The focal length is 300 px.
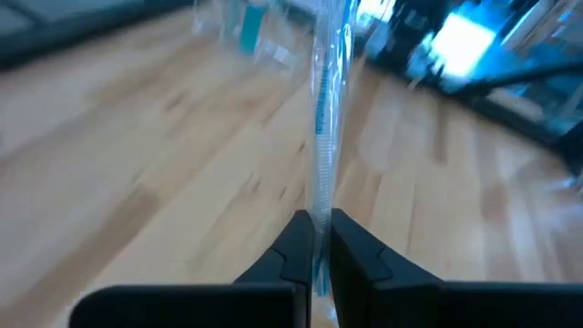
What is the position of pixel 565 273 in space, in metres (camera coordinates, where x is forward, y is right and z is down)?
(0.341, 0.317, 0.125)

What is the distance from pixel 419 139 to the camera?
1.452 ft

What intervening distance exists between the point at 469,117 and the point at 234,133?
17.58 inches

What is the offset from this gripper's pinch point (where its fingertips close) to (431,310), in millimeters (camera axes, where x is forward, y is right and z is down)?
(-72, 8, -1)

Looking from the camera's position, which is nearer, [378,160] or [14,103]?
[14,103]

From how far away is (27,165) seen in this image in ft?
0.792

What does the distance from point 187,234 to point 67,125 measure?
16.3cm

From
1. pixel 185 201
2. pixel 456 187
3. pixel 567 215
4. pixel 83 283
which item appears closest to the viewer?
pixel 83 283

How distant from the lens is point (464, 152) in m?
0.456

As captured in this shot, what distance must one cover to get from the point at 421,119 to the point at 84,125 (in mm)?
462

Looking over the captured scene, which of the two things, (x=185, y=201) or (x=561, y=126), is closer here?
(x=185, y=201)

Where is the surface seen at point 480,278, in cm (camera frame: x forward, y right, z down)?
(30.1, 19.3, 11.5)

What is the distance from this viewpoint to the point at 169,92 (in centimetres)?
35.1

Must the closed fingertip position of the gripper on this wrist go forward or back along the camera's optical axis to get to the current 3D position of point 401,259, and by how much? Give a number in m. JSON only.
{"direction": "back", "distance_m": 0.041}

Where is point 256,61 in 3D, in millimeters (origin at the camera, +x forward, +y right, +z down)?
(454, -57, -162)

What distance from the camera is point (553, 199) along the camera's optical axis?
44.3cm

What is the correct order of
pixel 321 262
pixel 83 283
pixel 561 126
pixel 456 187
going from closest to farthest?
pixel 321 262
pixel 83 283
pixel 456 187
pixel 561 126

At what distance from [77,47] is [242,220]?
0.305m

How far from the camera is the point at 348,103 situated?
0.450 meters

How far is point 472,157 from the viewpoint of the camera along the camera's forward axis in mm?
455

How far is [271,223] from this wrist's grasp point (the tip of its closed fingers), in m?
0.169

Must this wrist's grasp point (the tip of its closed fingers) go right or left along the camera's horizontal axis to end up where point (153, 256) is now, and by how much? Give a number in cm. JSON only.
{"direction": "left", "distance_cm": 11.7}

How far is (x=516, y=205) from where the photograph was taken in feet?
1.326

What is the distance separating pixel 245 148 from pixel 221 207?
0.271ft

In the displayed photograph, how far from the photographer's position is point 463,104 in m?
0.562

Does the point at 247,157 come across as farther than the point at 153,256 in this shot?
Yes

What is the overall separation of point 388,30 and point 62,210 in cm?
57.3
